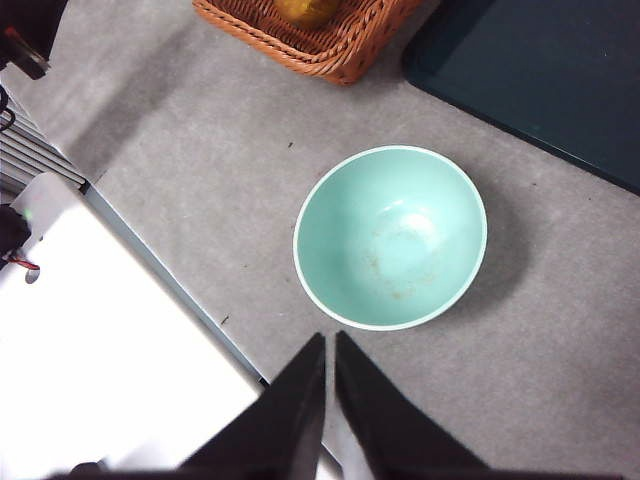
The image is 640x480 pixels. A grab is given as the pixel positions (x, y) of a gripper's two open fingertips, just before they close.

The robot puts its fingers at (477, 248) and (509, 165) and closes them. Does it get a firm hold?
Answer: No

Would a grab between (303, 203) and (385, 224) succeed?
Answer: Yes

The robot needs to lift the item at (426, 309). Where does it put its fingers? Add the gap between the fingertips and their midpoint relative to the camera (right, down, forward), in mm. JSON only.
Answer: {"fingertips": [[307, 305], [363, 268]], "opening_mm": 48, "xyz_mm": [5, 35, 321]}

